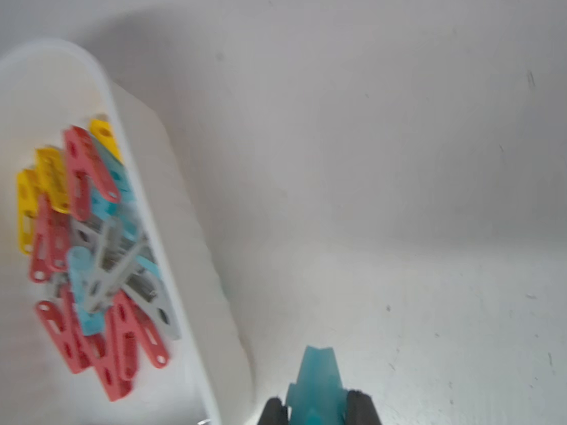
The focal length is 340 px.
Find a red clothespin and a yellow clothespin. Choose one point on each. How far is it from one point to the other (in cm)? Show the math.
Red clothespin: at (134, 323), depth ≈ 20.7 cm
Yellow clothespin: at (52, 179), depth ≈ 22.4 cm
Difference in the image plane ≈ 10.2 cm
Depth difference = 22.4 - 20.7 = 1.7 cm
Distance = sqrt(difference in the image plane^2 + depth difference^2) = sqrt(10.2^2 + 1.7^2) = 10.3 cm
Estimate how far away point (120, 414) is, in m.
0.218
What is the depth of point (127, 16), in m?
0.232
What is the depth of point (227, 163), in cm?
21.2
